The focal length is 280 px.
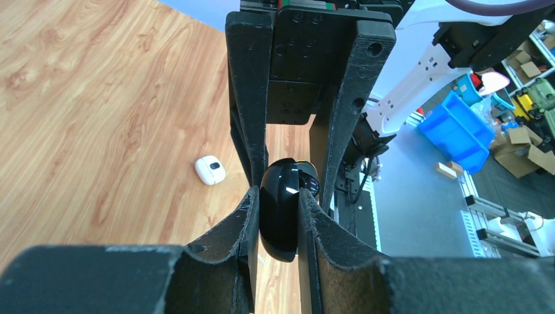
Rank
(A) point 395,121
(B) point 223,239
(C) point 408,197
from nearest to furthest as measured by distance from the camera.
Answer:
(B) point 223,239, (A) point 395,121, (C) point 408,197

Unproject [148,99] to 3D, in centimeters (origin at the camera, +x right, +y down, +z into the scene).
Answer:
(-25.6, -11.5, 53.6)

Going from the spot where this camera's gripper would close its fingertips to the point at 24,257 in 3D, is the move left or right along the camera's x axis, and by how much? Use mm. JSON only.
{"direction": "left", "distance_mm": 29}

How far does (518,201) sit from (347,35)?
3.70 meters

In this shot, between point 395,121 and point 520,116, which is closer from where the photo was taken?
point 395,121

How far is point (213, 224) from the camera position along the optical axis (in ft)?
1.55

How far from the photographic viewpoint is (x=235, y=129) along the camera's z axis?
20.4 centimetres

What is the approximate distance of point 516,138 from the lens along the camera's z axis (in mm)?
3014

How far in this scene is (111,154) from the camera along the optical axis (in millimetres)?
454

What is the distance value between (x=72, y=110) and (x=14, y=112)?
0.07 m

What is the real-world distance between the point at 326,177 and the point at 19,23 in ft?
2.08

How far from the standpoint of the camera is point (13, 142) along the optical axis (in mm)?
398

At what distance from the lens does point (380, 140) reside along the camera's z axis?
592 mm

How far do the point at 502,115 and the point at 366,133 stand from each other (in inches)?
149.58

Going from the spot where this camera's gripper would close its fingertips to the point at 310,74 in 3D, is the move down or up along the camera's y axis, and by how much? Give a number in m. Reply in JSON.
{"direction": "up", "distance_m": 0.069}

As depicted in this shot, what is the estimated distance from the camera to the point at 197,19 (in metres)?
0.72

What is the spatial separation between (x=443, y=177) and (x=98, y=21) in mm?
988

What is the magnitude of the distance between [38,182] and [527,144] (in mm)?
3843

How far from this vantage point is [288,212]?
0.13 m

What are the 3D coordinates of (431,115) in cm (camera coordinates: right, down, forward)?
(48.2, -14.3, 91.1)

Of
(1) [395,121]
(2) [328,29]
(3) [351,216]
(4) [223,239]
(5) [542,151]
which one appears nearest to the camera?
(4) [223,239]

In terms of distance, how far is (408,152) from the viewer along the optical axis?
85.6 centimetres

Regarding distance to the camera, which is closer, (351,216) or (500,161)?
(351,216)

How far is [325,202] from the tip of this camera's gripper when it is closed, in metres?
0.05

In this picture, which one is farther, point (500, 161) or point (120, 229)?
point (500, 161)

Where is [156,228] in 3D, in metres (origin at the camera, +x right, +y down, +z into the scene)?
(-0.192, 0.105, 0.430)

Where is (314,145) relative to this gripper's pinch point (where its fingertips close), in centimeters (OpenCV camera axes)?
(2.4, -2.8, 5.4)
